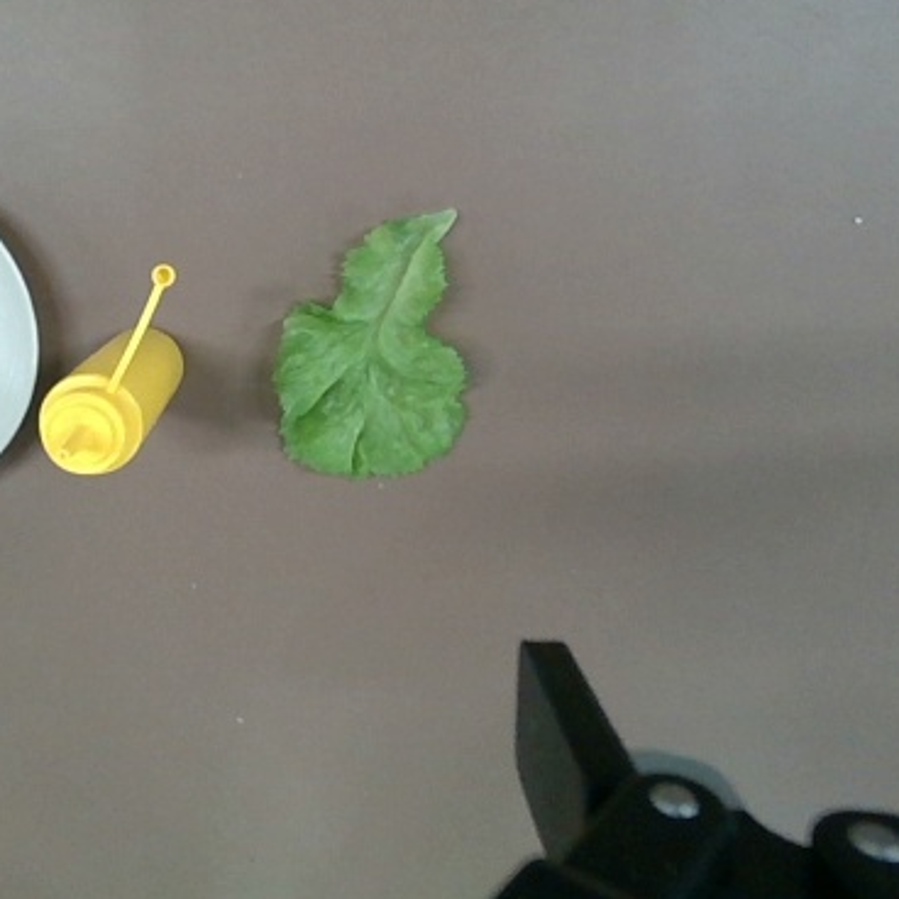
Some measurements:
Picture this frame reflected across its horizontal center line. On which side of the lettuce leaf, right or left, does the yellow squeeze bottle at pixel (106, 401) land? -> left
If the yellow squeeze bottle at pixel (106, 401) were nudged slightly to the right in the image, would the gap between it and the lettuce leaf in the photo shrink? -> yes
